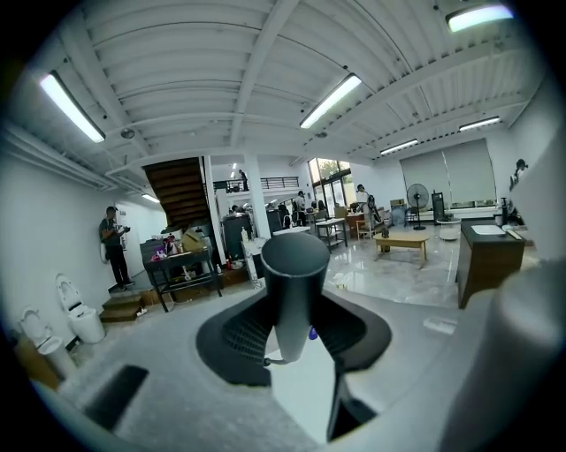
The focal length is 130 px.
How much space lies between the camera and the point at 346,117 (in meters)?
2.025

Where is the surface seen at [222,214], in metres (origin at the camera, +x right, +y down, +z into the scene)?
(-1.805, -0.270, 3.512)

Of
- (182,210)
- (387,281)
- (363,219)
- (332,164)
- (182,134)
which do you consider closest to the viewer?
(387,281)

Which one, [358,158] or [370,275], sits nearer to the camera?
[370,275]

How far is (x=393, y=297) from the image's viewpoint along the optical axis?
1.217m

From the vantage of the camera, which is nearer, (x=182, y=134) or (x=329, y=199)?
(x=182, y=134)

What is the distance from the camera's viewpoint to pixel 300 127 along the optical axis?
7.945 feet

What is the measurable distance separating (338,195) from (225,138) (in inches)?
192.17

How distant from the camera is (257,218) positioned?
2623 millimetres

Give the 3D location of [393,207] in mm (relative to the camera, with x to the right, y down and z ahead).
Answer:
(4238, -634, 4505)

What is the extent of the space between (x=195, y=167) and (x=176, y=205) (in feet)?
4.333

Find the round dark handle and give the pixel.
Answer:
[291,283]

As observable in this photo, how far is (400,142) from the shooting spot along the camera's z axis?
3.057m

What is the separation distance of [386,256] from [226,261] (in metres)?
3.195

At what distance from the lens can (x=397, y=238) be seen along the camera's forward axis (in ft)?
6.085

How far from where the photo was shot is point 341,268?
231.9 centimetres

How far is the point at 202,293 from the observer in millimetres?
2041

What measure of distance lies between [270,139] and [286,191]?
2.987 meters
